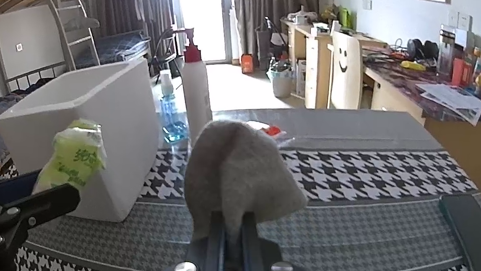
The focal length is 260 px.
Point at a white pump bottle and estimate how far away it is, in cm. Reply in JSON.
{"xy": [196, 94], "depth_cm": 36.9}
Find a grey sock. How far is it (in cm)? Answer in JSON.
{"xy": [240, 174], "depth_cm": 11.9}
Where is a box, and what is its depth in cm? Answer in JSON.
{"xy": [125, 136], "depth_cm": 30.4}
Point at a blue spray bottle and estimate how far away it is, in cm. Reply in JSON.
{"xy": [169, 115], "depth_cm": 43.2}
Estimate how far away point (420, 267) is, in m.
0.204
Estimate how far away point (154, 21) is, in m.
3.292
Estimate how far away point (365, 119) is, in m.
0.495
